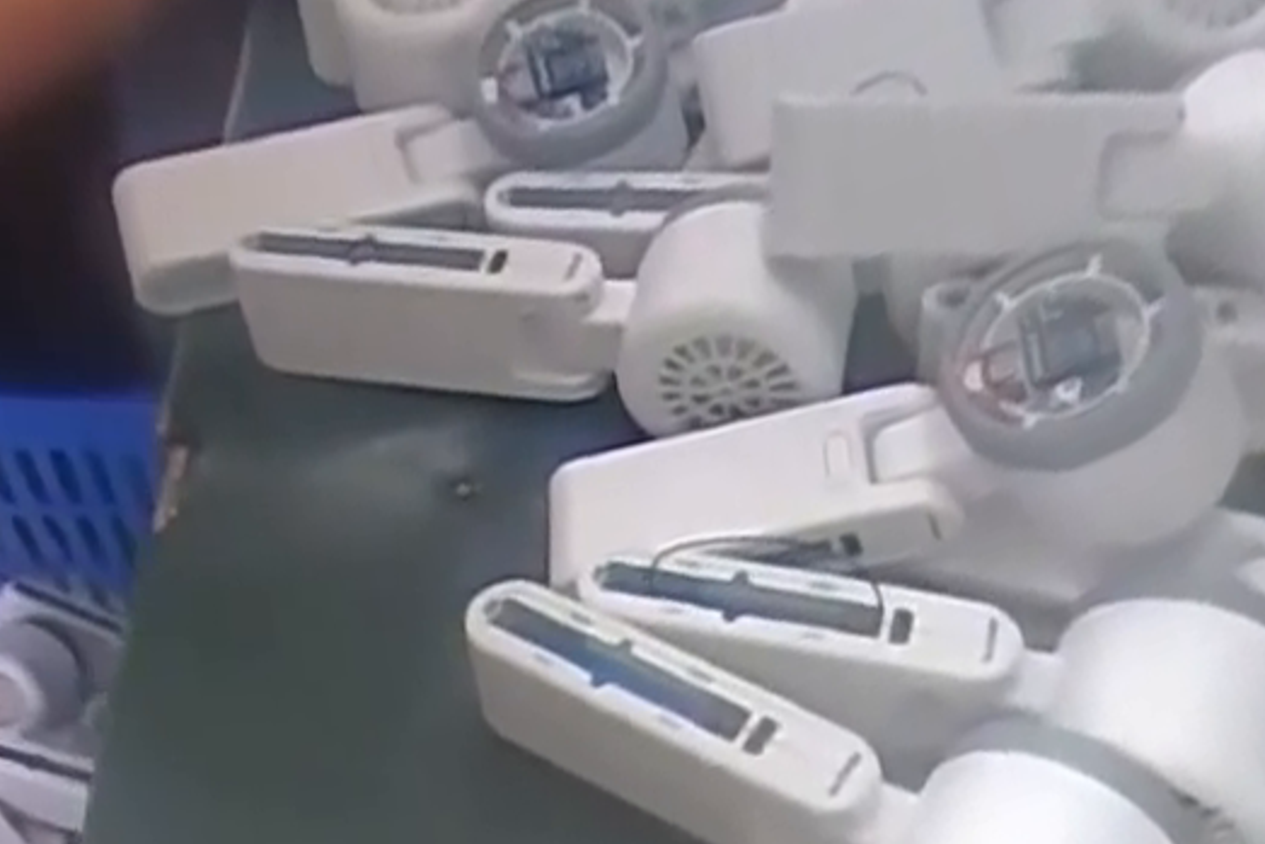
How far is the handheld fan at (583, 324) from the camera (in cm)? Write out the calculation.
Edges: (250, 340), (856, 300)
Actual size ≈ 16.3 cm
Apparent size = √((856 − 250)² + (340 − 300)²) = 607 px
Focal length ≈ 1780 px
Depth = focal length × actual size ÷ apparent size = 1780 × 16.3 ÷ 607 = 47.8 cm
